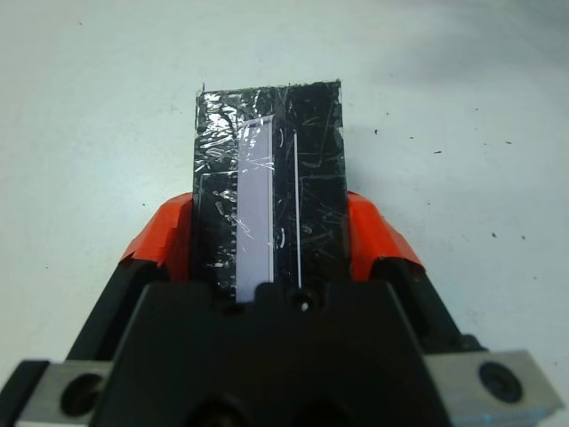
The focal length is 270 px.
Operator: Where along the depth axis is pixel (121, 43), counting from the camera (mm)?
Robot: Depth: 160 mm.
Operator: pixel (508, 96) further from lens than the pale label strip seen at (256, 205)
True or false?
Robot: True
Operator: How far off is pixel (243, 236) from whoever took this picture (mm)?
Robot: Close to 100 mm.
